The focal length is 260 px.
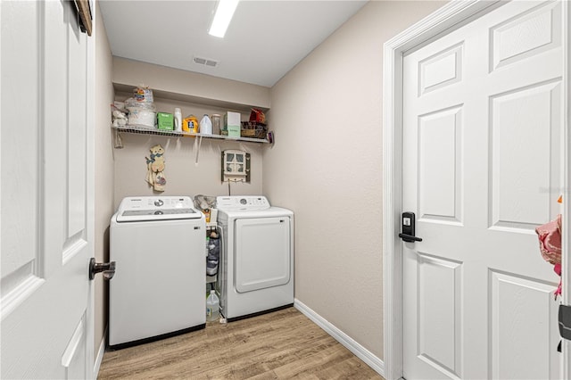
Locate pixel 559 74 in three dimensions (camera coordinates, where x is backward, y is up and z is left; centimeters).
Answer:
(-106, 46, -110)

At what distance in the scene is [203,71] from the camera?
2830 mm

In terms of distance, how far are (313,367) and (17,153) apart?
6.57ft

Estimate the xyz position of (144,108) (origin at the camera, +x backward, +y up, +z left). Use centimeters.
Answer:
(-255, 79, 137)

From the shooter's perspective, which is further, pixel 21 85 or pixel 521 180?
pixel 521 180

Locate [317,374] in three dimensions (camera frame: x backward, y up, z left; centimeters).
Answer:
(-174, -122, -21)

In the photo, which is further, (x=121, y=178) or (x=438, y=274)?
(x=121, y=178)

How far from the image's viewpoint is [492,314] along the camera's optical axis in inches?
50.1

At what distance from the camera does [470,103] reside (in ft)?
4.43

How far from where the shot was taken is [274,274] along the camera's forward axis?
2.63m

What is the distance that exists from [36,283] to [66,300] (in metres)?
0.20

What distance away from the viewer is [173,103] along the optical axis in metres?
3.00

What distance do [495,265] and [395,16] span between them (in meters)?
1.52

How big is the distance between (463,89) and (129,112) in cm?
269

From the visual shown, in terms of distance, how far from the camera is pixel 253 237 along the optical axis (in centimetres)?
255

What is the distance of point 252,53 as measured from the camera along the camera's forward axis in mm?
2461

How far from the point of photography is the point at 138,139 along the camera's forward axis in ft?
9.24

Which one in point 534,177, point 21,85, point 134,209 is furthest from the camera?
point 134,209

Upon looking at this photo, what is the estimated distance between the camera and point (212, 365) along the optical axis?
1.83 metres

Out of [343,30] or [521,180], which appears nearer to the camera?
[521,180]

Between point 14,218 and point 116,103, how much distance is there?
268 centimetres

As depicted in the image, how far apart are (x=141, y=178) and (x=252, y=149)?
4.43 feet

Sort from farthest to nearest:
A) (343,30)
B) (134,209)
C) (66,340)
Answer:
(134,209) → (343,30) → (66,340)
